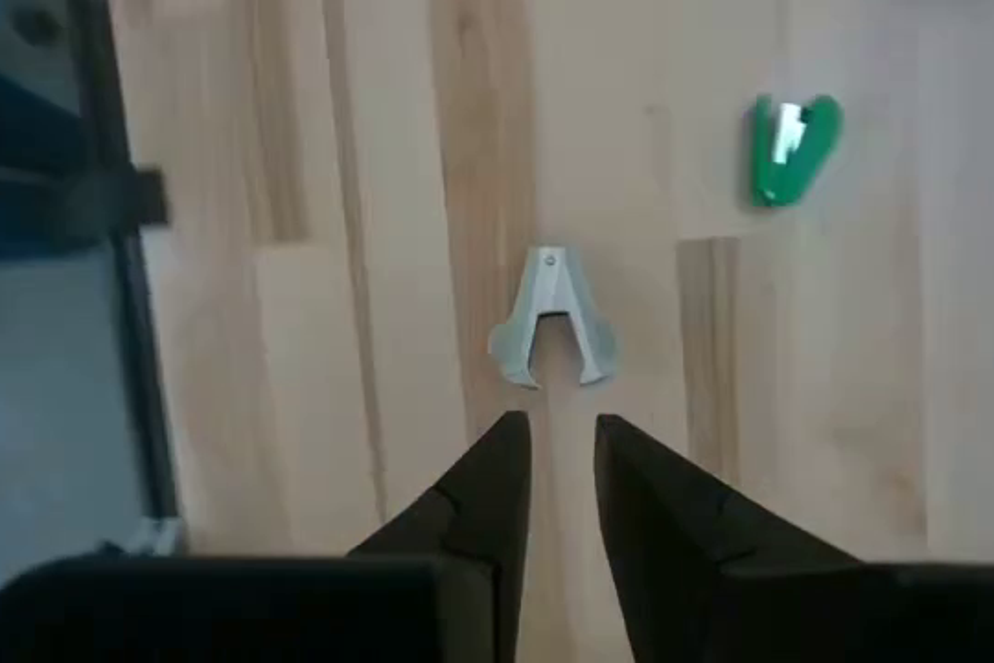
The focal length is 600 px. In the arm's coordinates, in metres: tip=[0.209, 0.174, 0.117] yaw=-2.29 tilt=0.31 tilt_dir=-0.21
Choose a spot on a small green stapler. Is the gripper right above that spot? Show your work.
Small green stapler: pixel (785, 146)
Where the gripper would land: (586, 354)
Gap right in the picture ~ 0.067 m
Gap up in the picture ~ 0.075 m
Picture right, in the arm's axes = (cos(yaw), sin(yaw)) = (cos(-2.29), sin(-2.29)) = (-0.659, -0.752)
Picture up, in the arm's axes = (-sin(yaw), cos(yaw)) = (0.752, -0.659)
Move = gap right * picture right + gap up * picture up = 0.067 * (-0.659, -0.752) + 0.075 * (0.752, -0.659) = (0.012, -0.100) m
Target = tip + move = (0.209, 0.174) + (0.012, -0.100) = (0.221, 0.074) m
Distance to move = sqrt(0.012**2 + (-0.100)**2) = 0.101 m
Lined up (within 0.02 m)? 0.101 >= 0.02, so no
